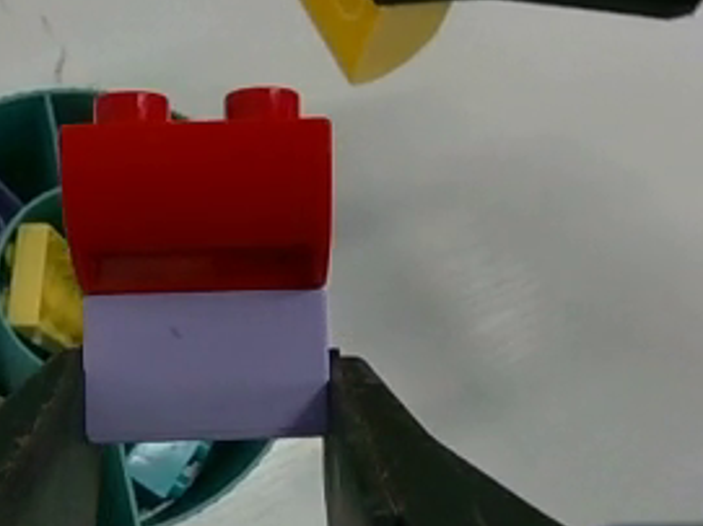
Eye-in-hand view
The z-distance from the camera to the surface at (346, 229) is 46.2 cm.
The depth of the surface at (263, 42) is 47.5 cm.
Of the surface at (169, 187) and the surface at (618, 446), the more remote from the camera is the surface at (618, 446).
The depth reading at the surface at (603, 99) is 53.7 cm.
